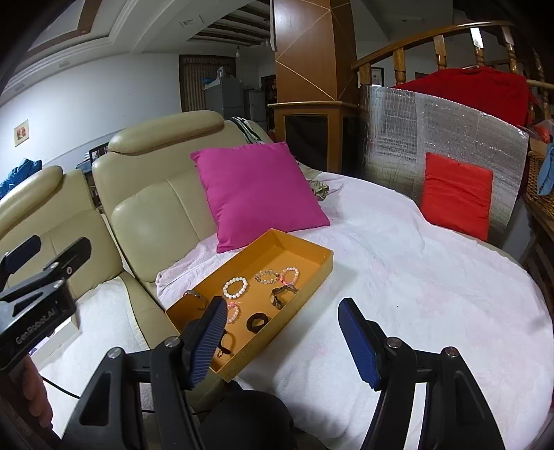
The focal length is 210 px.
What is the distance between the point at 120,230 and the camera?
0.542 meters

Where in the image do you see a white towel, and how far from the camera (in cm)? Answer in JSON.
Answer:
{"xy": [416, 277], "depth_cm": 48.3}

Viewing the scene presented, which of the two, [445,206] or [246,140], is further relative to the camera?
[246,140]

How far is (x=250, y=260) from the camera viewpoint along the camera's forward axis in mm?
567

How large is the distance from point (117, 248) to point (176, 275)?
0.342 meters

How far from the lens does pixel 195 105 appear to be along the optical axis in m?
3.599

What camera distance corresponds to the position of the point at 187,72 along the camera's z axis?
302.7 centimetres

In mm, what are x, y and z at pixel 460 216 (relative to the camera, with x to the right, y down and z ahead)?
(834, -123, 718)

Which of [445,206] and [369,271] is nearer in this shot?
[369,271]

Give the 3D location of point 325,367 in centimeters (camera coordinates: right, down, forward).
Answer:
(8.2, 22.6, 33.3)

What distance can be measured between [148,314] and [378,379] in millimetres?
570

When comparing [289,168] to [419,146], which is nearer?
[289,168]

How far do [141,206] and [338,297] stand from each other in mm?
638

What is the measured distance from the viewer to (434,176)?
0.831 meters

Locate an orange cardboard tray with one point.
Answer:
(313, 273)

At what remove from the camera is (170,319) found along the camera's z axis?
0.401 m

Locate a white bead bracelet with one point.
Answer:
(235,287)

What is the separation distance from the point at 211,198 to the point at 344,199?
1.660ft

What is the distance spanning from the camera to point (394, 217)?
0.713 meters

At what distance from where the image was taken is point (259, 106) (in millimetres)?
4311
